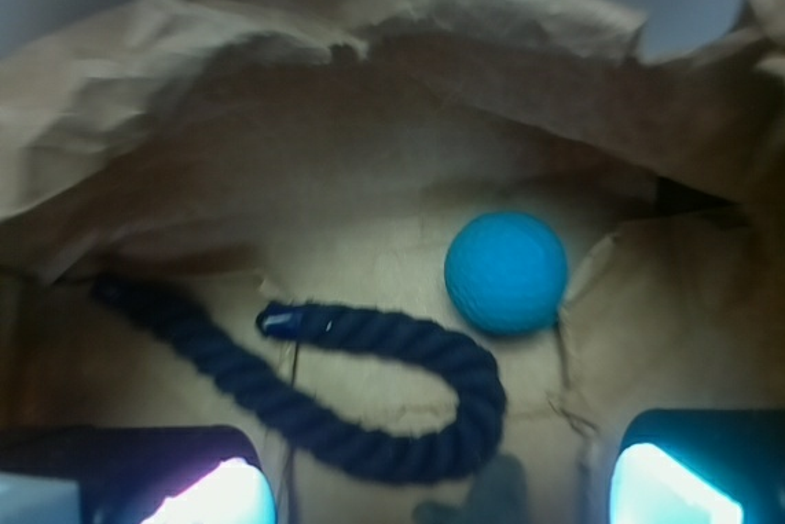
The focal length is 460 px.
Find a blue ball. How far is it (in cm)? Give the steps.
Pixel: (505, 260)
Opposite edges: (444, 273), (567, 273)
Apparent size = 567 - 444 = 123 px
True size ≈ 3.9 cm
Distance from the camera = focal length · true size / apparent size = 460 · 3.9 / 123 = 14.6 cm
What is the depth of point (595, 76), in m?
0.100
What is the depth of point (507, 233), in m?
0.144
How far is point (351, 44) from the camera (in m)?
0.098
